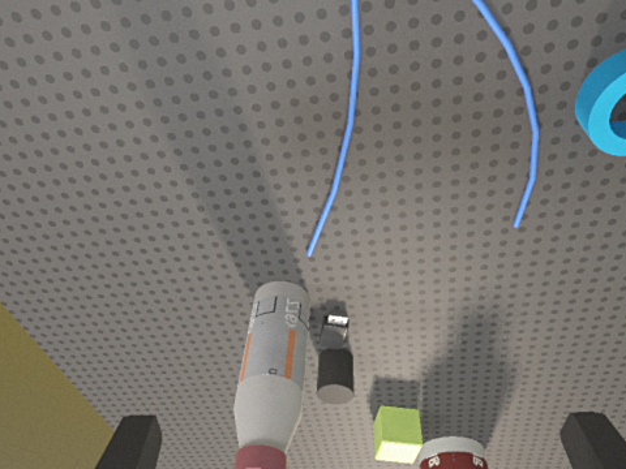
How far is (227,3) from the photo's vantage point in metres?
0.232

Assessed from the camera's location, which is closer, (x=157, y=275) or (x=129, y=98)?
(x=129, y=98)

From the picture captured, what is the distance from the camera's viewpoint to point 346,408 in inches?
18.71

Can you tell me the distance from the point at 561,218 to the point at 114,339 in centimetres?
36.3

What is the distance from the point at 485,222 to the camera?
1.024 ft

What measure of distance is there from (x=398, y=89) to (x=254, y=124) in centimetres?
8.1

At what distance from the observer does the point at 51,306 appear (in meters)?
0.395

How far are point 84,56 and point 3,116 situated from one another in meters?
0.069

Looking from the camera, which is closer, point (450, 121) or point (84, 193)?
point (450, 121)

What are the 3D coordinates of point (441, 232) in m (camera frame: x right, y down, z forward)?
(0.085, -0.001, 0.320)

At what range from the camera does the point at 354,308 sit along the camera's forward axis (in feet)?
1.231

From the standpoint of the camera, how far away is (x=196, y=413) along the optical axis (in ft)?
1.636

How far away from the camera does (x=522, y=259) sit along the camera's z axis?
0.332 metres

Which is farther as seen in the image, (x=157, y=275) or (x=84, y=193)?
(x=157, y=275)

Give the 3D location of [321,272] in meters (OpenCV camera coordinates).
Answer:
(0.006, 0.028, 0.351)

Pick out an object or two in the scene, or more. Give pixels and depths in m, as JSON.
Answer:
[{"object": "cylinder", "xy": [335, 375], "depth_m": 0.389}, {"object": "cube", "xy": [397, 434], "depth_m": 0.446}, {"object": "plug", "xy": [334, 330], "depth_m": 0.378}, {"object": "bottle", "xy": [271, 375], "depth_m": 0.300}]

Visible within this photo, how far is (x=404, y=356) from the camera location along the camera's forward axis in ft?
1.355

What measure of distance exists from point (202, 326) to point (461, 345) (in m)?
0.213
